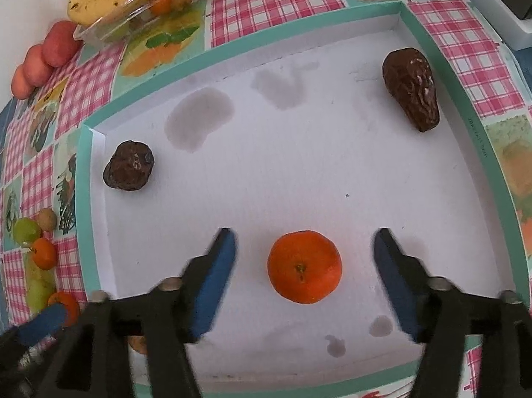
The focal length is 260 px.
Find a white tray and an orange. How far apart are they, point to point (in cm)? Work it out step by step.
White tray: at (261, 51), depth ≈ 18.5 cm
Orange: at (304, 267), depth ≈ 12.0 cm
Difference across the image ≈ 13.9 cm
Depth difference = 18.5 − 12.0 = 6.5 cm
Distance = √(difference across the image² + depth difference²) = √(13.9² + 6.5²) = 15.3 cm
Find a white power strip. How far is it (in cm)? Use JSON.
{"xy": [496, 4], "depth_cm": 16.9}
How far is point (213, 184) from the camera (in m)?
0.172
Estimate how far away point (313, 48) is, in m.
0.192
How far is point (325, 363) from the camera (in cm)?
13.1
